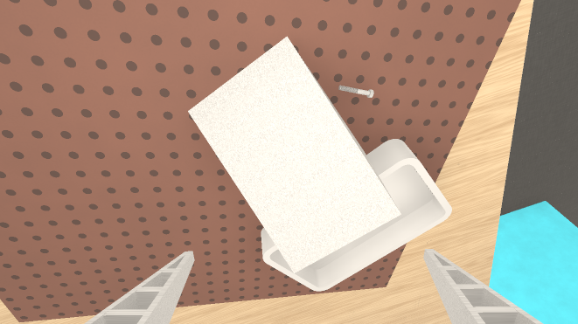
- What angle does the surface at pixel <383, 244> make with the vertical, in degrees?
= 0
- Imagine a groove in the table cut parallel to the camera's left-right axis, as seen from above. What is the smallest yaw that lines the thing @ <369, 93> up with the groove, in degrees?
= 13
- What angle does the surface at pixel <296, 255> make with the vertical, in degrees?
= 56
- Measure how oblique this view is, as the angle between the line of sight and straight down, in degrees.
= 36
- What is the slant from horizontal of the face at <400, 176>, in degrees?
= 0
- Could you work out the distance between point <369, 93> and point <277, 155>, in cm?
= 7
